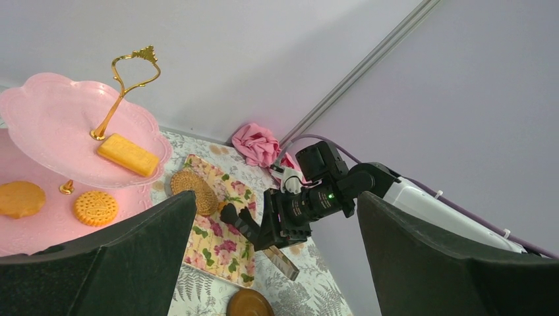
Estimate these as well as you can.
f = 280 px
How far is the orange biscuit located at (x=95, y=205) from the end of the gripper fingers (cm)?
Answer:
29.9
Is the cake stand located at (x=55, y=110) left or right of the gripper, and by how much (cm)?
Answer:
22.6 left
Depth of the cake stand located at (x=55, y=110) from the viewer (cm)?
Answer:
28.3
